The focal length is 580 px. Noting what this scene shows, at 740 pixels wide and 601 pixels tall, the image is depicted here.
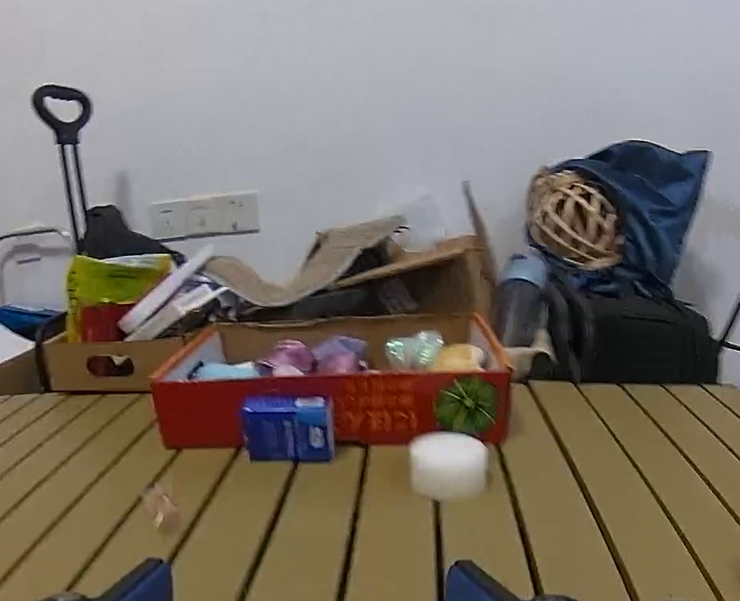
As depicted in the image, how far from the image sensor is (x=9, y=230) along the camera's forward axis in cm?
129.9

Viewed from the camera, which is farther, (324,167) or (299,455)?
(324,167)

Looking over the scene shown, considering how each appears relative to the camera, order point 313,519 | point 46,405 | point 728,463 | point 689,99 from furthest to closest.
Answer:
point 689,99, point 46,405, point 728,463, point 313,519

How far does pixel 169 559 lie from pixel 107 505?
105 millimetres

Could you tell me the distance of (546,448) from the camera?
490 mm

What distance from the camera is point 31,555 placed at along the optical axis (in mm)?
338

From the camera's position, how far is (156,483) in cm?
44.7

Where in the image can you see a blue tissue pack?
(290, 430)

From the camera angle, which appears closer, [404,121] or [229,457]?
[229,457]

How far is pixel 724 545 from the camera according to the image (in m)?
0.322

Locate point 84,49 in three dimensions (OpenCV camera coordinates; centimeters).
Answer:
(-65.3, -64.8, 120.3)

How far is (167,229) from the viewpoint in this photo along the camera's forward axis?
127.1 centimetres

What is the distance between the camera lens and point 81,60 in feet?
3.970

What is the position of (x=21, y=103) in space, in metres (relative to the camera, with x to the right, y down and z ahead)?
(-0.846, -0.553, 1.236)

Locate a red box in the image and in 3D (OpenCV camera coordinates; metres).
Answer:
(223, 416), at (-0.130, 0.102, 0.501)

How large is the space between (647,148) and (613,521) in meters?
0.828

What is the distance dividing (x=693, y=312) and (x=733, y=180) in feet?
1.625

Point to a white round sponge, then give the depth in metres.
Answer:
(448, 467), 0.406 metres

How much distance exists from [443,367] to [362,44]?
0.872 meters

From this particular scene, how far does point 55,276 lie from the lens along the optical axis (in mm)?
1308
